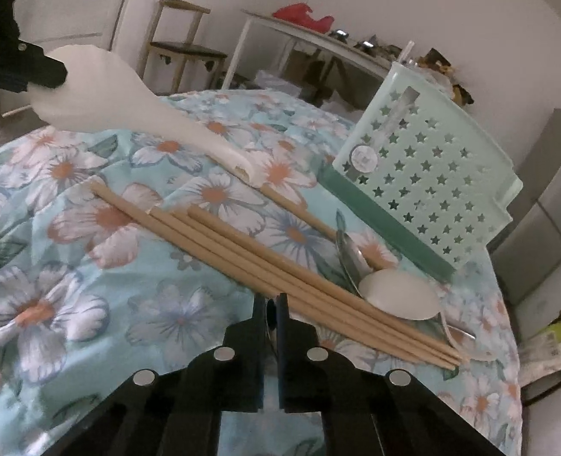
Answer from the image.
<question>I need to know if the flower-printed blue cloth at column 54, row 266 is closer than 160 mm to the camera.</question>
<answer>yes</answer>
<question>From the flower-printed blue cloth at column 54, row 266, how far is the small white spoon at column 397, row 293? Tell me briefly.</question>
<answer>Close to 192 mm.</answer>
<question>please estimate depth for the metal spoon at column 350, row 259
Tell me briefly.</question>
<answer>Approximately 175 mm.</answer>
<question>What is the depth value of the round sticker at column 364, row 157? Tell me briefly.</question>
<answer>Estimated at 222 mm.</answer>
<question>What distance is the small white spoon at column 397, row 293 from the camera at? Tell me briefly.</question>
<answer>It's roughly 149 mm from the lens.</answer>
